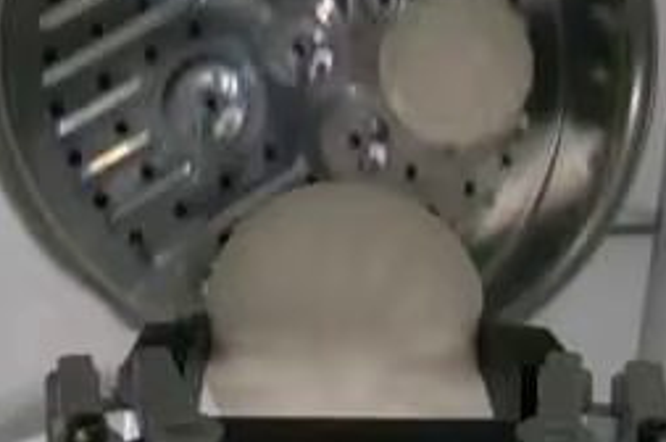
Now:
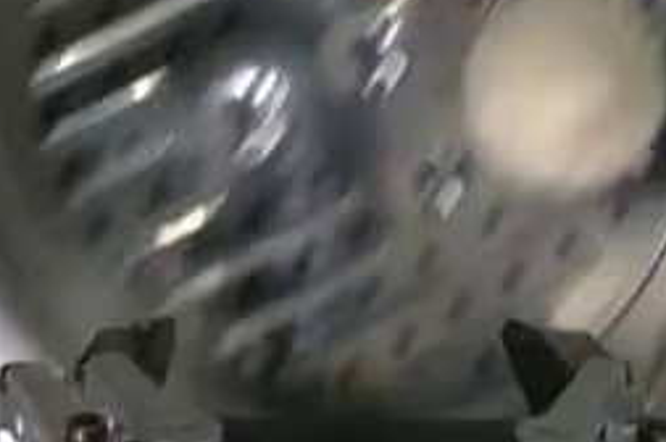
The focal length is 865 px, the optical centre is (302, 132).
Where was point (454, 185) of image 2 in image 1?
[377, 147]
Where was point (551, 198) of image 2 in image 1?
[452, 152]
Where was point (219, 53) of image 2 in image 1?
[186, 56]
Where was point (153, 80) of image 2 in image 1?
[135, 81]
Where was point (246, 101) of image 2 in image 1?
[209, 92]
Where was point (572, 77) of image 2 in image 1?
[459, 59]
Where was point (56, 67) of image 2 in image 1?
[59, 75]
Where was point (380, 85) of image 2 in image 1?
[315, 74]
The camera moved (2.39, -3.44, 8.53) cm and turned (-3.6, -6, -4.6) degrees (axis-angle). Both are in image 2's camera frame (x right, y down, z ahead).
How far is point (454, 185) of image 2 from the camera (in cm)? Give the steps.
Same point in image 1: (377, 147)
Lens distortion: small
Corrected for the turn = (377, 147) rotated by (3.6, 6, 4.6) degrees = (470, 102)
Disparity in y = 102 - 185 = -83 px
Pixels from centre = 102 - 132 = -30 px
Depth = (focal length * move down - pixels from centre * move ahead) / disparity = (865 * (-3.44) - (-30) * 8.53) / (-83) = (-2975.6 - (-255.9)) / (-83) = -2719.7 / (-83) = 32.8 cm
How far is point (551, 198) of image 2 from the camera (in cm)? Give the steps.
Same point in image 1: (452, 152)
Lens distortion: small
Corrected for the turn = (452, 152) rotated by (3.6, 6, 4.6) degrees = (547, 113)
Disparity in y = 113 - 198 = -85 px
Pixels from centre = 113 - 132 = -19 px
Depth = (focal length * move down - pixels from centre * move ahead) / disparity = (865 * (-3.44) - (-19) * 8.53) / (-85) = (-2975.6 - (-162.07)) / (-85) = -2813.53 / (-85) = 33.1 cm
